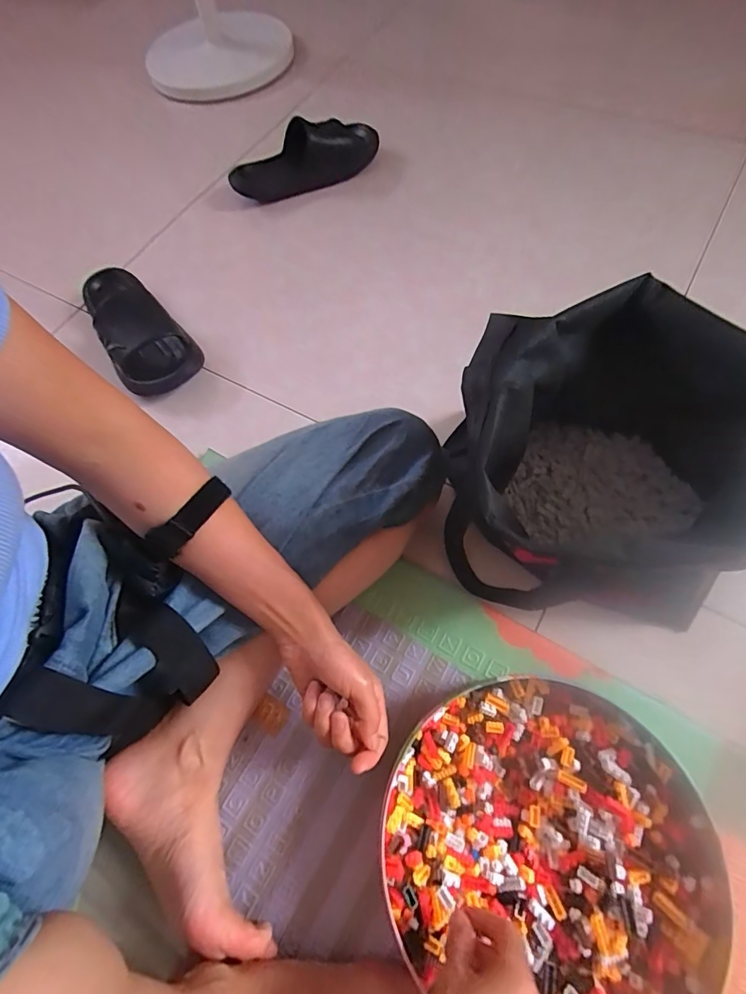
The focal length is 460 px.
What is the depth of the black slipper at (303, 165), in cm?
79.8
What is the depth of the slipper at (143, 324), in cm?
65.9
